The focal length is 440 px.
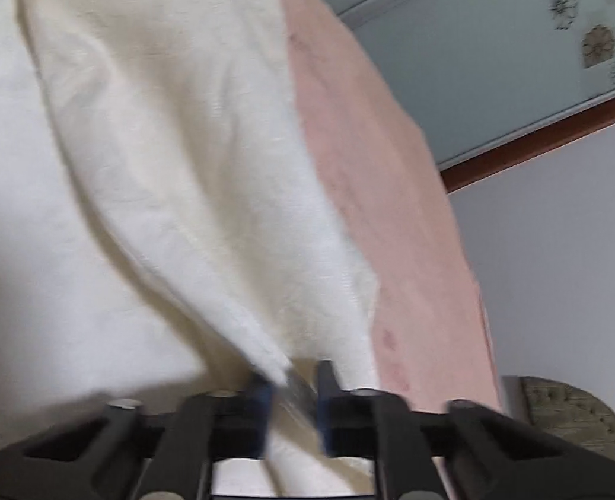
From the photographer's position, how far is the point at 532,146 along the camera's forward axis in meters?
1.597

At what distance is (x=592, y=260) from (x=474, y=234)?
1.597 ft

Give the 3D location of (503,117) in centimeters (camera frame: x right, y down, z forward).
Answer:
(69.7, -47.8, 143.6)

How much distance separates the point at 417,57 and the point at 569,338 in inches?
42.63

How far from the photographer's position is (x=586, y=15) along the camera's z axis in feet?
3.212

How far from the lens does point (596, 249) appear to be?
141.8 cm

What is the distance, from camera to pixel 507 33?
1.048 metres

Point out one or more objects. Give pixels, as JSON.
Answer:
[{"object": "pants", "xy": [156, 110]}]

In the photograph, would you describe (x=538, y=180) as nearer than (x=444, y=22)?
No

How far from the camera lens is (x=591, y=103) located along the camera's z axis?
140.9 cm

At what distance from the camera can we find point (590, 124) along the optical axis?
1493 mm

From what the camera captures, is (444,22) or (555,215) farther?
(555,215)

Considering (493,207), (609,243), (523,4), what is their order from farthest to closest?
(493,207), (609,243), (523,4)

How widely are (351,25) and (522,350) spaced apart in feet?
4.007

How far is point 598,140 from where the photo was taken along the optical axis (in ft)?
4.940

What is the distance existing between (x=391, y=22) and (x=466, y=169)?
2.899 feet

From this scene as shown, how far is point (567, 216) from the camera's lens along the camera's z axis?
1510 mm

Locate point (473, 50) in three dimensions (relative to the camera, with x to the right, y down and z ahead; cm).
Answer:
(46.6, -56.4, 110.3)
